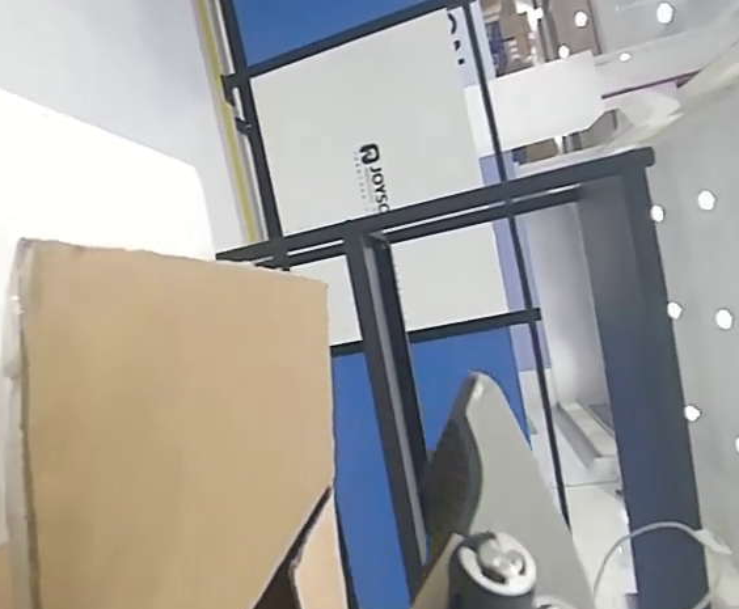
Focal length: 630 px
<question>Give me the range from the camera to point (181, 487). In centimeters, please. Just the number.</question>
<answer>15.3</answer>
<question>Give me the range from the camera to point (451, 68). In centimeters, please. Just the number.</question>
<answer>310.1</answer>
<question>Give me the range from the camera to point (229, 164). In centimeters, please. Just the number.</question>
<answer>304.7</answer>
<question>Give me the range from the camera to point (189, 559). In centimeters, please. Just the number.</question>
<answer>15.6</answer>
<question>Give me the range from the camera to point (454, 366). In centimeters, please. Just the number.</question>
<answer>316.7</answer>
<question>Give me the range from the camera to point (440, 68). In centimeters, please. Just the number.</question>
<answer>310.6</answer>
